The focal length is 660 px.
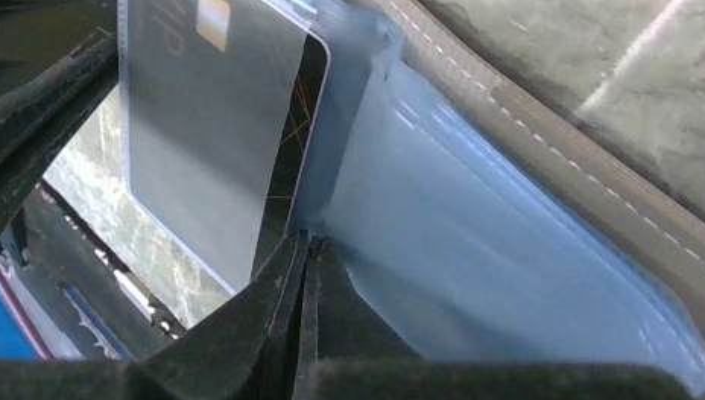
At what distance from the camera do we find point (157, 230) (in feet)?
0.77

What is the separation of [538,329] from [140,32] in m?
0.10

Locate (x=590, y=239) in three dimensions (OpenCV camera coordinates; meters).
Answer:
(0.035, 0.006, 0.099)

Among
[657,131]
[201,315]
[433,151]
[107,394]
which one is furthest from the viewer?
[201,315]

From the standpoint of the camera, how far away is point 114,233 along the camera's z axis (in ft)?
0.88

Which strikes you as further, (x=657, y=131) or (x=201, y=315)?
(x=201, y=315)

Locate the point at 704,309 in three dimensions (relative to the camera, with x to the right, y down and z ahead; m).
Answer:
(0.048, 0.015, 0.093)

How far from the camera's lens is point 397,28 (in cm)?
10.9

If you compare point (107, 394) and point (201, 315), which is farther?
point (201, 315)

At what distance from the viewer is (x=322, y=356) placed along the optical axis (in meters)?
0.08

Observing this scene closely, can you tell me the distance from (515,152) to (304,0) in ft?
0.15

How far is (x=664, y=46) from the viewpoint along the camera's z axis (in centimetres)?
8.3

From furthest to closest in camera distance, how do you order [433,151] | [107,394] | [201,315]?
[201,315] > [433,151] > [107,394]

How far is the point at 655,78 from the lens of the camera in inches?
3.36

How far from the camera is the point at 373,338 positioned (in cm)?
8.8

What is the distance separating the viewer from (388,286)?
133mm

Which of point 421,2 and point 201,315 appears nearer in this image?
point 421,2

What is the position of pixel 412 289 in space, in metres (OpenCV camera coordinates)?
(0.011, 0.017, 0.129)

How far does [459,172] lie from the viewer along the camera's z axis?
0.360 ft

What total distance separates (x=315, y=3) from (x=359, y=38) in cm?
1.0

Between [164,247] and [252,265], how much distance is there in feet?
0.28

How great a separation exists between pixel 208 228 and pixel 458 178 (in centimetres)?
7.8

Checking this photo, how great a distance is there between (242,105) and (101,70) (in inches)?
1.62
